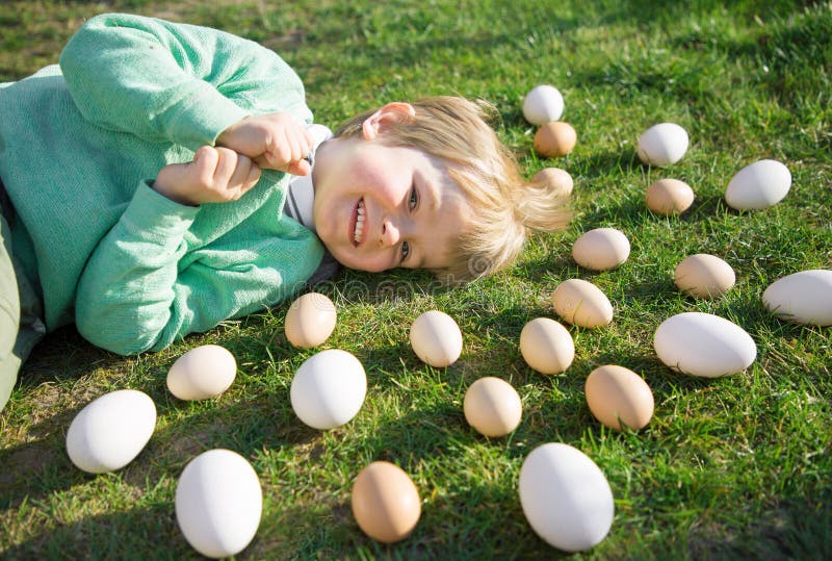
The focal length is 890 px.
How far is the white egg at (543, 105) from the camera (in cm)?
109.1
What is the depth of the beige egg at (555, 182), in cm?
96.9
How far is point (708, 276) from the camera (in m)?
0.820
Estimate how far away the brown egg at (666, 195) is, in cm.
93.3
